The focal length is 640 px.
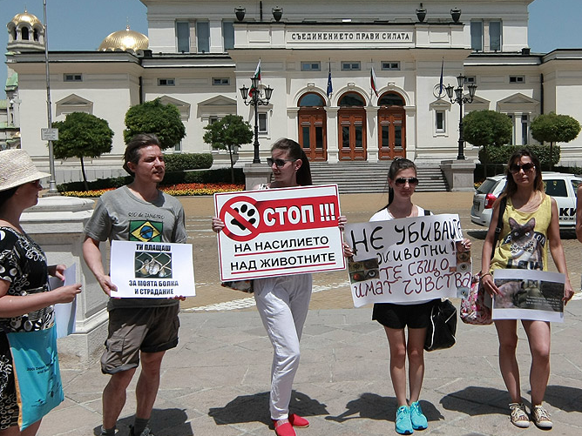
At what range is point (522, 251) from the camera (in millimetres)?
4437

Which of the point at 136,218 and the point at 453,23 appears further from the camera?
the point at 453,23

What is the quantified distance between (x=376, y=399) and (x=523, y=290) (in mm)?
1517

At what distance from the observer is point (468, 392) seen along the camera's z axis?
518cm

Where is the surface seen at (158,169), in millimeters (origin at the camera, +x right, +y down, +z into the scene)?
(-829, -305, 4067)

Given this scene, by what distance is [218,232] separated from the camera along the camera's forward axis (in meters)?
4.51

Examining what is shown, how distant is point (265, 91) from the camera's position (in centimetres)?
3713

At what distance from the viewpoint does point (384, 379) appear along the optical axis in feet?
18.4

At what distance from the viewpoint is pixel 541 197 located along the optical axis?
445 cm

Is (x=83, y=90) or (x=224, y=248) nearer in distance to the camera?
(x=224, y=248)

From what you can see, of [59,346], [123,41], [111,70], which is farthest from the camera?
[123,41]

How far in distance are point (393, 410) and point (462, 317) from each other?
95 cm

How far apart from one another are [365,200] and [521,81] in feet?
74.4

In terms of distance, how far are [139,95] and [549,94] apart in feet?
95.3

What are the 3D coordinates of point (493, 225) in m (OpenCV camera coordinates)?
(1.46, 0.06, 4.53)

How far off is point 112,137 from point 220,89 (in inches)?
352

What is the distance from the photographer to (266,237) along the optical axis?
4.53 metres

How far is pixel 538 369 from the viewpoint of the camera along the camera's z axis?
4383 mm

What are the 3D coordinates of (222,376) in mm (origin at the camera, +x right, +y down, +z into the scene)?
(-622, 1449, 5880)

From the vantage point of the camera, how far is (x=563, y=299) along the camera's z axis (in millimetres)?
4363

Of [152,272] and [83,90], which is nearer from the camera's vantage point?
[152,272]

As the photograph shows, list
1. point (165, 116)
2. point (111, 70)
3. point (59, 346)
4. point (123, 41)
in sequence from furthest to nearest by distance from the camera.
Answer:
point (123, 41)
point (111, 70)
point (165, 116)
point (59, 346)

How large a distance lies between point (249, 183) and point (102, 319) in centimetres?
2765
